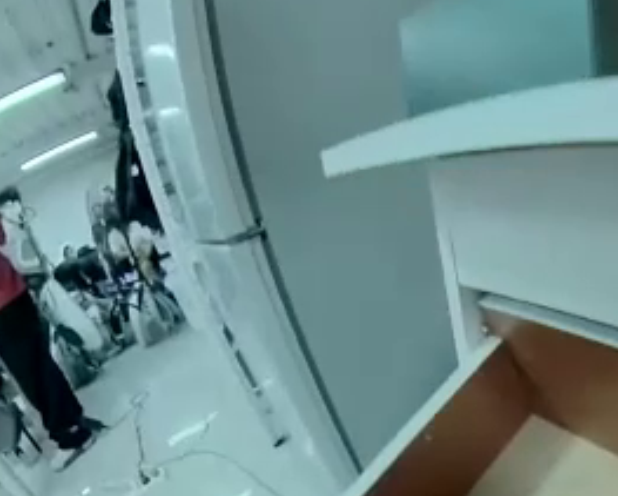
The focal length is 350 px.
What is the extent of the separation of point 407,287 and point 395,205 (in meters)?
0.17

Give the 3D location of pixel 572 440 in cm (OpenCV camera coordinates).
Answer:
(21.1, 15.4, 20.7)

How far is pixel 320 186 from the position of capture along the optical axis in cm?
63.8

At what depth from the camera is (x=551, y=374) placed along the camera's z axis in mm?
204

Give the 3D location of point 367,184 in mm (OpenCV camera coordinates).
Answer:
(100, -116, 677)

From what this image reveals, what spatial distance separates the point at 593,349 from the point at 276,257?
1.651 feet

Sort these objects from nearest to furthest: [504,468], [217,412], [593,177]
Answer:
[593,177]
[504,468]
[217,412]

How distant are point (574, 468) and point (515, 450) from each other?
2.21 inches

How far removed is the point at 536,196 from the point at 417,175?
0.58 meters

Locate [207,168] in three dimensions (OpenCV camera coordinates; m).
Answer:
(-0.144, -0.114, 0.566)

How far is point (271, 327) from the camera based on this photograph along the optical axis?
0.61 meters

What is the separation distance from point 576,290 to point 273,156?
0.51m

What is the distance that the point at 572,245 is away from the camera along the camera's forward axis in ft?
0.48

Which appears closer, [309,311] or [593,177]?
[593,177]

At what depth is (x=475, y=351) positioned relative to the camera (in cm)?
23.8

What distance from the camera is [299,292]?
629 mm

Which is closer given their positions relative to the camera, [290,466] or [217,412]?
[290,466]

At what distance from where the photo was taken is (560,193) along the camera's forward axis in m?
0.15

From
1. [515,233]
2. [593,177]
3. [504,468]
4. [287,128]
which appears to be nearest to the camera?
[593,177]

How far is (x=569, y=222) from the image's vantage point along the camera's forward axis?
0.474ft

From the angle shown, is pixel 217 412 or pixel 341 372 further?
pixel 217 412

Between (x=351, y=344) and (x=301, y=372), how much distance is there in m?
0.11

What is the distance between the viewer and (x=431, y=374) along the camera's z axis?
78.0 centimetres
